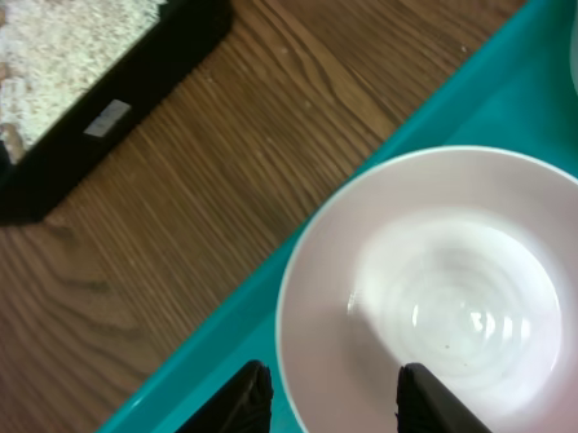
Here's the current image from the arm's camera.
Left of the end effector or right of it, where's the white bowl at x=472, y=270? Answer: That's right.
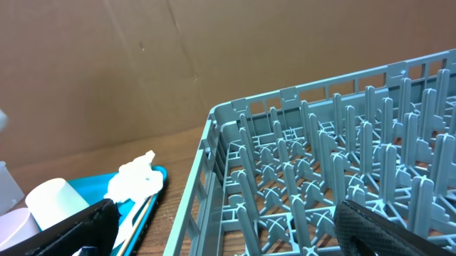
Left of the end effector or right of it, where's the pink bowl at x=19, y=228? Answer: That's left.
